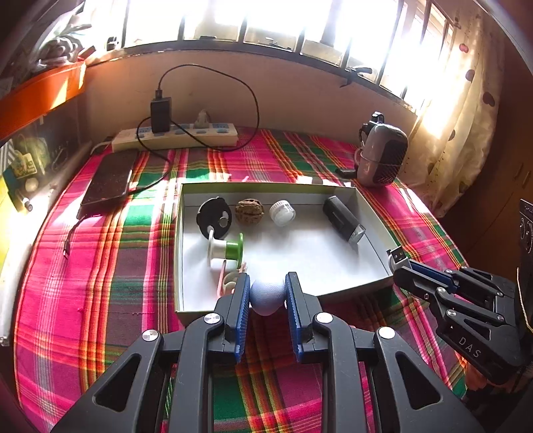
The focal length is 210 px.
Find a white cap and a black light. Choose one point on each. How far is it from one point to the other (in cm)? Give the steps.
White cap: pixel (282, 212), depth ≈ 23.0 cm
Black light: pixel (343, 222), depth ≈ 24.4 cm
Gap in the image plane ≈ 7.9 cm
Depth gap = 24.4 − 23.0 = 1.4 cm
Straight-line distance = √(gap in the image plane² + depth gap²) = √(7.9² + 1.4²) = 8.0 cm
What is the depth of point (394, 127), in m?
0.31
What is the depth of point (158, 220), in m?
0.22
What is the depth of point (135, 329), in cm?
13.1
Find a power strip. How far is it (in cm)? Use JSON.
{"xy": [176, 136], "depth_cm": 33.2}
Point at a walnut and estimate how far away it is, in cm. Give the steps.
Pixel: (250, 211)
Edge pixels: (235, 212), (264, 212)
Size in the image = 264 − 235 = 29 px
Physical size ≈ 3.2 cm
Distance = focal length × physical size ÷ size in the image = 210 × 3.2 ÷ 29 = 23.2 cm
